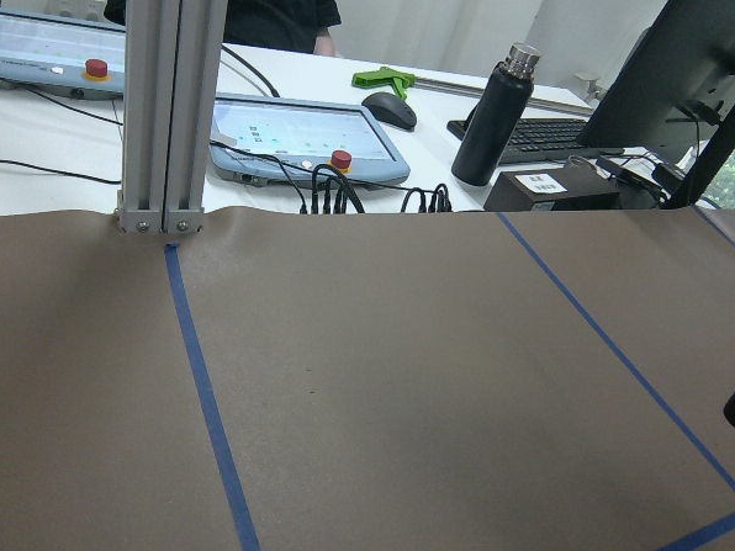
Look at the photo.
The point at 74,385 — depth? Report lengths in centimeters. About 37.0 centimeters.
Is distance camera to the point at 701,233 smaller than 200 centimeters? Yes.
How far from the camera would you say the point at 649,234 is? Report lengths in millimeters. About 786 millimeters.
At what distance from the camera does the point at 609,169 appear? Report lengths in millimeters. About 1092 millimeters.
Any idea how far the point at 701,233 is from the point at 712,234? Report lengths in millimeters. About 26 millimeters.
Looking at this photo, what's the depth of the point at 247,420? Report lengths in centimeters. About 38.8 centimeters.
